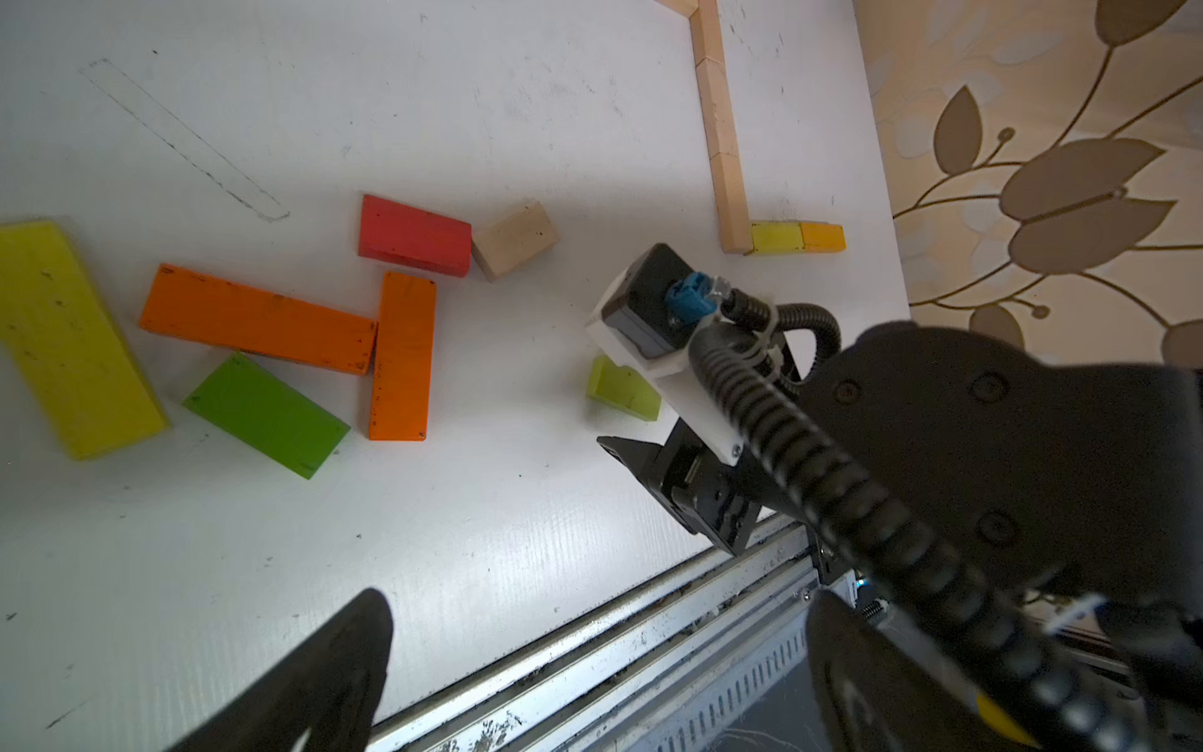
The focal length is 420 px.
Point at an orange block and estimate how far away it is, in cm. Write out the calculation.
Location: (207, 309)
Edge pixels: (251, 352), (268, 291)
Size in pixels = √((268 - 251)² + (352 - 291)²) = 63 px
True size ≈ 2.9 cm
Distance from the camera = focal length · true size / size in pixels = 420 · 2.9 / 63 = 19.3 cm
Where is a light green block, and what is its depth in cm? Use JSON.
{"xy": [620, 387], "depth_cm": 31.1}
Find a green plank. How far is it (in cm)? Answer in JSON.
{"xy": [244, 400], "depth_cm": 19.5}
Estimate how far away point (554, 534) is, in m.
0.28
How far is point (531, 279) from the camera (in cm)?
29.4
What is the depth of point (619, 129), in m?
0.36
